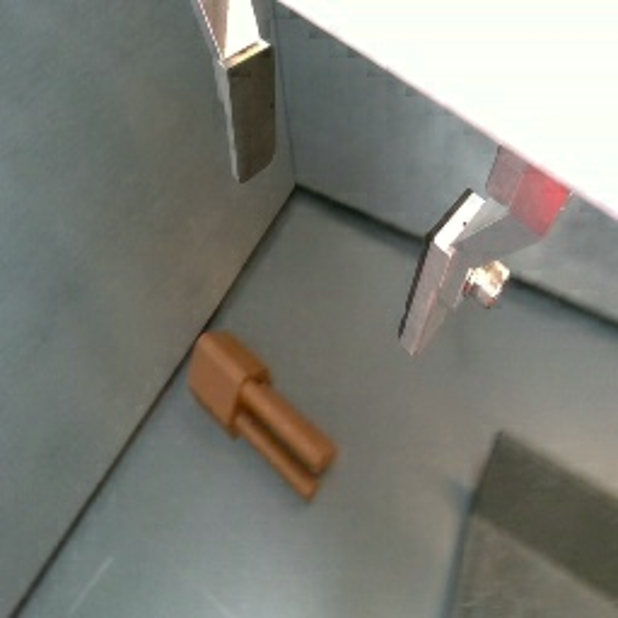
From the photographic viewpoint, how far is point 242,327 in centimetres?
29.8

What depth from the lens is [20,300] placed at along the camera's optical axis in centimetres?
22.1

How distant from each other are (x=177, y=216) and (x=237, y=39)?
6.94 inches

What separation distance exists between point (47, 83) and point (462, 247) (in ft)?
0.863

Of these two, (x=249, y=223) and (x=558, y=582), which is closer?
(x=558, y=582)

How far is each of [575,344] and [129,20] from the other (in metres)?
0.371

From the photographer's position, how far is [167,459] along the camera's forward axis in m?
0.251

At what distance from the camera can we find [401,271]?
0.315 m

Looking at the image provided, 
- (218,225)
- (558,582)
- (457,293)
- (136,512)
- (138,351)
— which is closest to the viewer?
(457,293)

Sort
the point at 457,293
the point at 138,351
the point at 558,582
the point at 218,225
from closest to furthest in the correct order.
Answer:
the point at 457,293 < the point at 558,582 < the point at 138,351 < the point at 218,225

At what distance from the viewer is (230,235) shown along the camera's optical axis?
312 millimetres

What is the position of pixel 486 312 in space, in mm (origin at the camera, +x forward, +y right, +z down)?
(291, 143, 1)

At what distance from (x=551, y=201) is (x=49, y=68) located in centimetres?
28.3

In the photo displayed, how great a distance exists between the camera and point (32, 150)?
0.230m

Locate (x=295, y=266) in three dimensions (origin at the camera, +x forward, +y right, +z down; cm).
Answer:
(32.4, -0.5, -2.9)

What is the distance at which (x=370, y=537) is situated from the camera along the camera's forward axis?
22.3 centimetres

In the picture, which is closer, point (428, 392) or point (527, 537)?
point (527, 537)

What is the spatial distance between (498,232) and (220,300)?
23.6cm

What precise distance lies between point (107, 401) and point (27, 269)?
0.251 ft

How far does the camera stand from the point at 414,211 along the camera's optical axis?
1.049ft

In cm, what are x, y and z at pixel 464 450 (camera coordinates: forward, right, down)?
(24.3, 10.5, 6.7)

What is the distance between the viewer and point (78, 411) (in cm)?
23.5

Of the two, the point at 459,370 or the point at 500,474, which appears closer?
the point at 500,474
